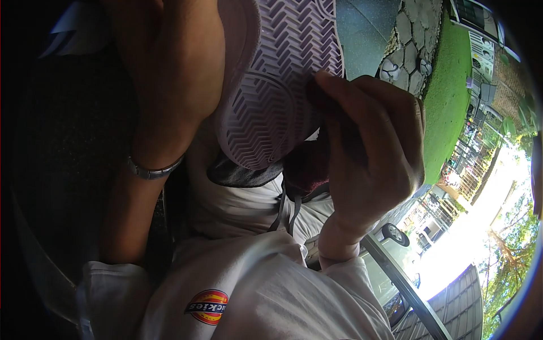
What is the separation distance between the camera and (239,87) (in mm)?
86

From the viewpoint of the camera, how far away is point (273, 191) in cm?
33.1

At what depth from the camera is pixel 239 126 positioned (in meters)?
0.111

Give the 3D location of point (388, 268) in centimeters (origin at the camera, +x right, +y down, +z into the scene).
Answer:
(86.8, 73.3, 102.5)

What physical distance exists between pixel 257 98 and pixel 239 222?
0.274m

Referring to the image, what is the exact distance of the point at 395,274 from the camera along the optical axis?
3.215 ft

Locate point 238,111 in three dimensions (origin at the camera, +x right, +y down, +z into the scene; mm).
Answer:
(-24, -39, 101)

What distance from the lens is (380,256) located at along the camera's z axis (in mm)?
1059

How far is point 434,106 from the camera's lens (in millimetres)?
990

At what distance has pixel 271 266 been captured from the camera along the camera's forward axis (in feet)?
0.835

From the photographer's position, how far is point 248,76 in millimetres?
84

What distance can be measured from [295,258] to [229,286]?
0.632 ft

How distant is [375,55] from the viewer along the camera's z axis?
38.7cm

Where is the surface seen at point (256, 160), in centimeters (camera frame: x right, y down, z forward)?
(-2.0, -1.3, 15.7)
